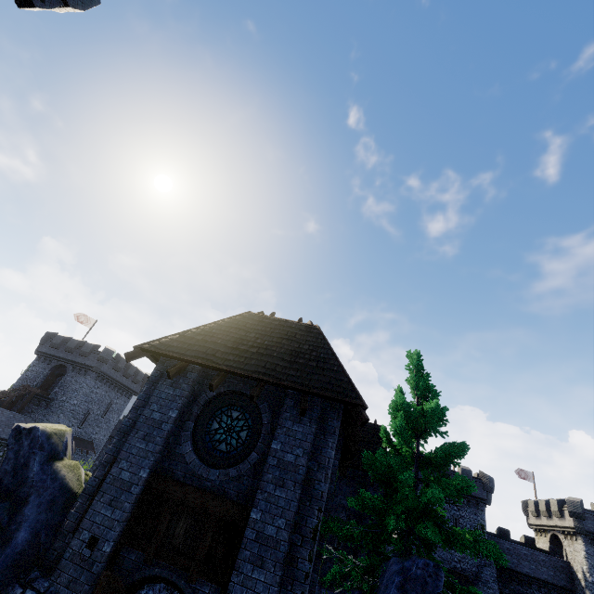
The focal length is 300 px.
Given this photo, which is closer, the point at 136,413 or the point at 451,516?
the point at 136,413

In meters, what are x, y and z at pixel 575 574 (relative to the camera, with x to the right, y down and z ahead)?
(31.84, 31.63, 33.91)

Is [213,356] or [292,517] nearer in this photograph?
[292,517]

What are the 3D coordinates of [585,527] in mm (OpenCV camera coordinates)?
(33112, 26500, 34125)

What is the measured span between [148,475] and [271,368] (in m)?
4.08

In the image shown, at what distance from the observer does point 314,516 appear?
6.87 metres

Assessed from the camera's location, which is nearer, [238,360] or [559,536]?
[238,360]

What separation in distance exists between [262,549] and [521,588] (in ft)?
157

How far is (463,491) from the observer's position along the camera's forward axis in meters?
8.67

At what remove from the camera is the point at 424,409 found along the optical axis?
406 inches

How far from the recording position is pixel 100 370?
39344 mm

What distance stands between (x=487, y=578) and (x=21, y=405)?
5642 centimetres

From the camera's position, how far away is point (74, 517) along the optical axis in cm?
724

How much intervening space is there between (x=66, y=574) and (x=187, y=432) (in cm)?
351

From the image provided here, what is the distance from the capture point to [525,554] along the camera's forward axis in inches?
1401

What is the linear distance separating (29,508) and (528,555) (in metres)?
51.4

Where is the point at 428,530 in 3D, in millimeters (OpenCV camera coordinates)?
(3235, 5750, 7316)

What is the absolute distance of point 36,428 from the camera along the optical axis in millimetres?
8359

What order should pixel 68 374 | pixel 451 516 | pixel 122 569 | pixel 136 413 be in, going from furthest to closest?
pixel 68 374, pixel 451 516, pixel 136 413, pixel 122 569

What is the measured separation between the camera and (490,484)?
36.8 metres

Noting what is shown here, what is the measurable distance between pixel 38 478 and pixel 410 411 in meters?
11.0

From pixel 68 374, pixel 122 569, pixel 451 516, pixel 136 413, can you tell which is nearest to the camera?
pixel 122 569

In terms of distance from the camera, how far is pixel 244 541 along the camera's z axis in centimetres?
655
